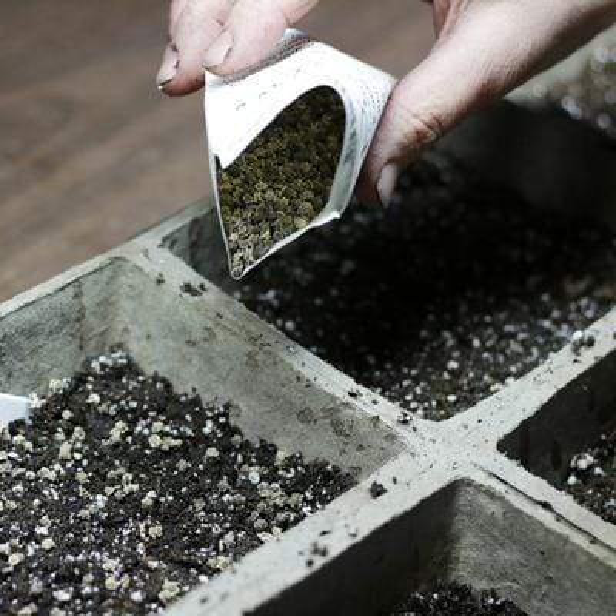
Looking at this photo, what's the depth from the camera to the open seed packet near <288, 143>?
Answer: About 611 mm
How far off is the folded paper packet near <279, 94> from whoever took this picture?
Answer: About 574 mm
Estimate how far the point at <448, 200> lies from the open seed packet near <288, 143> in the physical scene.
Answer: About 155 mm
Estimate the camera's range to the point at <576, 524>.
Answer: About 553 mm
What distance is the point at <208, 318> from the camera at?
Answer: About 622 mm
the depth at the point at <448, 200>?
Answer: About 749 mm
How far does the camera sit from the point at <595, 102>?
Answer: About 783 mm
